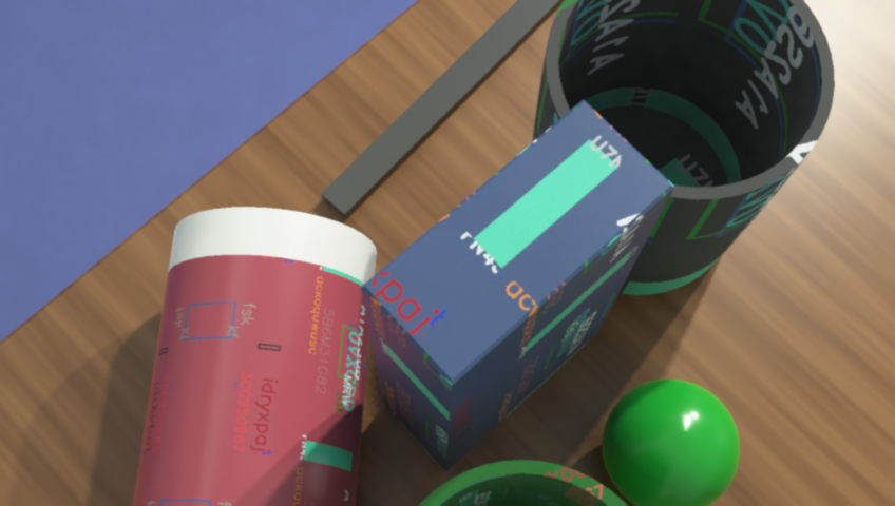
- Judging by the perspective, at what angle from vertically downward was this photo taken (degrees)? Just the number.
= 19
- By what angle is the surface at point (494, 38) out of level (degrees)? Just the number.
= 0
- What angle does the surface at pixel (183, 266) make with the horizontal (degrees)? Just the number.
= 47
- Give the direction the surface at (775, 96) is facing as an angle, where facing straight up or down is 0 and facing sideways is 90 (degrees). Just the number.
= 89
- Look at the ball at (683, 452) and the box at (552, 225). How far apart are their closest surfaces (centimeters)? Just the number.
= 2.3
